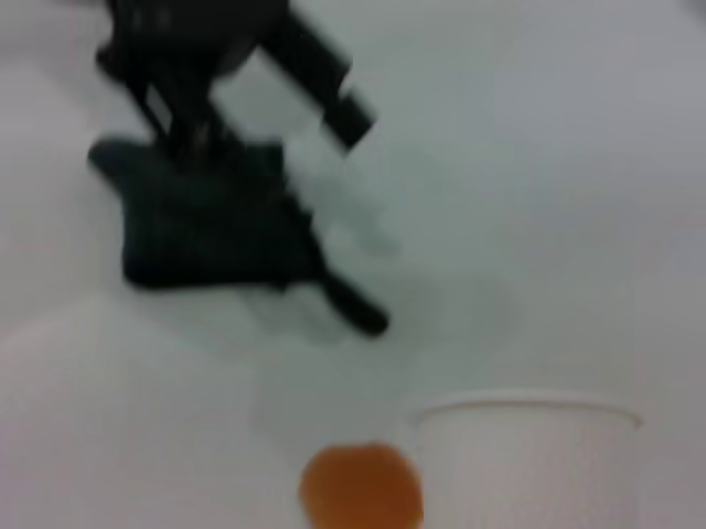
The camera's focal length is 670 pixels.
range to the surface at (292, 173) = 37.1 cm
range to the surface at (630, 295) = 34.6 cm
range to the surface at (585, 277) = 34.9 cm
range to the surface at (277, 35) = 26.5 cm
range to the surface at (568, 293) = 34.2 cm
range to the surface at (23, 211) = 33.7 cm
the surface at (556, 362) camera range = 31.7 cm
